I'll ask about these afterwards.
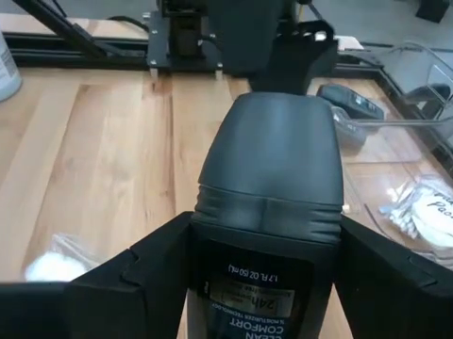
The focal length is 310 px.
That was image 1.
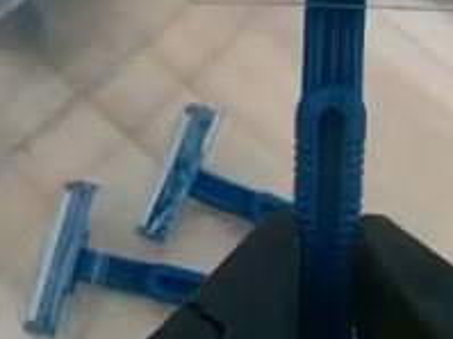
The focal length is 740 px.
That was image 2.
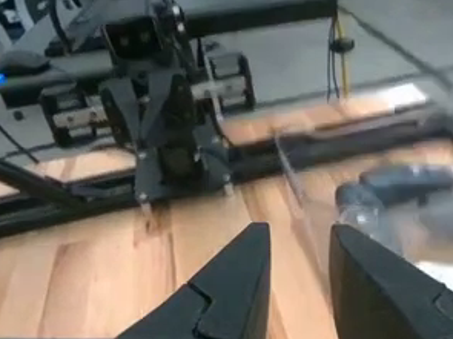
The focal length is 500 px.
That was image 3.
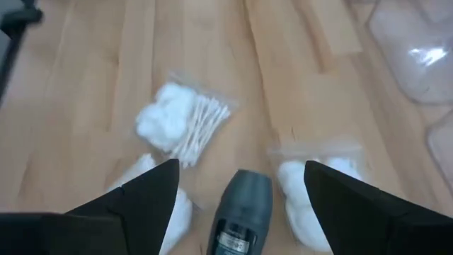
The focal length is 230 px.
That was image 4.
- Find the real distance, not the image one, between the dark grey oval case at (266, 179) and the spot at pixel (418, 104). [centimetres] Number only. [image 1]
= 52.1
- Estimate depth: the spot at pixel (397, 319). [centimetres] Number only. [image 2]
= 8.1
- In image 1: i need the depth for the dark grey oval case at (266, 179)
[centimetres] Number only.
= 8.2
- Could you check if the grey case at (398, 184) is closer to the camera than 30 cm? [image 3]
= no
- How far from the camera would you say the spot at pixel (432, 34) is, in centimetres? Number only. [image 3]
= 346.3
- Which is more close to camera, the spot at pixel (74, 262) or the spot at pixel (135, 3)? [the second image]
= spot at pixel (74, 262)
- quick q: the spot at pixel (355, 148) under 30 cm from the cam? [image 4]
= yes
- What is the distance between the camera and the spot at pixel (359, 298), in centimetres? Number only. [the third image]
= 8.5
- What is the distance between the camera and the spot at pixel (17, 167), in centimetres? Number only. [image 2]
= 22.4
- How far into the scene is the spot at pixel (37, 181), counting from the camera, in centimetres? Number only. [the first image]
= 34.2
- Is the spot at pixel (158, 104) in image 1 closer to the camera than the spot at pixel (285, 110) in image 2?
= no
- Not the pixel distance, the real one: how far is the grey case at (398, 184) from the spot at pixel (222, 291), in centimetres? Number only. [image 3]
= 49.7
